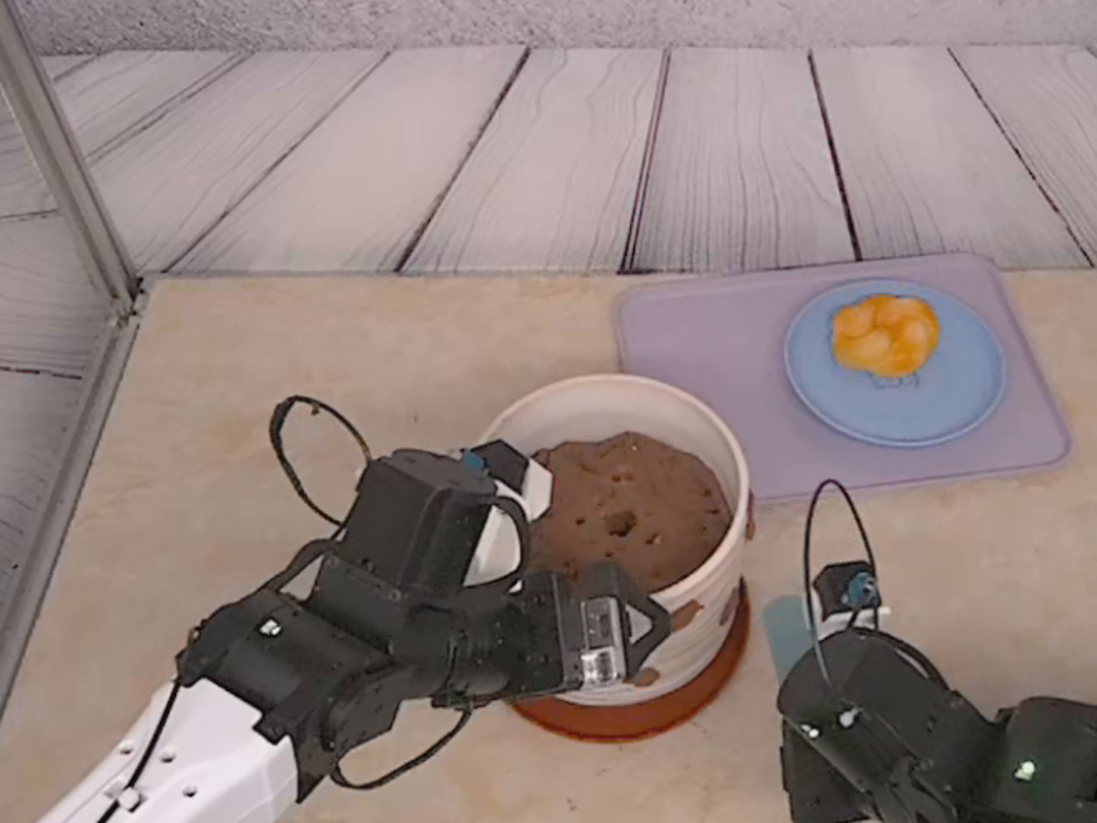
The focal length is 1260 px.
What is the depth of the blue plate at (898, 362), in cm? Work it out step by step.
Edge pixels: (788, 362), (1009, 362)
Physical span ≈ 19.9 cm
Span in the image = 1009 − 788 = 221 px
Depth = focal length × physical span ÷ span in the image = 1260 × 19.9 ÷ 221 = 113.5 cm
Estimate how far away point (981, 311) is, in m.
1.184
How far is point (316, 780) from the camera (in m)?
0.563
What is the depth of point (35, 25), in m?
1.057
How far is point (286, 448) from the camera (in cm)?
63.6
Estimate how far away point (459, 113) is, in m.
1.125
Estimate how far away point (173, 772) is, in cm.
50.2
